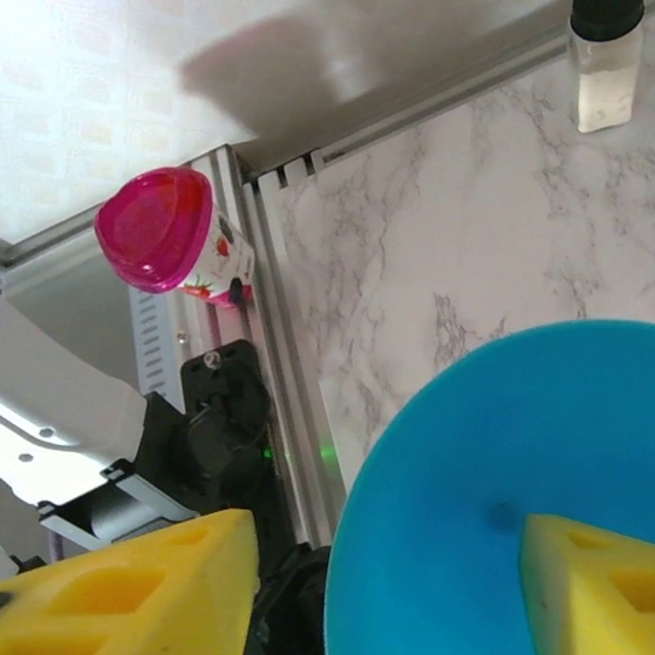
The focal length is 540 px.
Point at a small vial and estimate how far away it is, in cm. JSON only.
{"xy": [606, 36], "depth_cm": 33.8}
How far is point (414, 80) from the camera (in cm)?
52.9
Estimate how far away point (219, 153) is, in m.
0.543
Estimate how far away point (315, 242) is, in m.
0.476
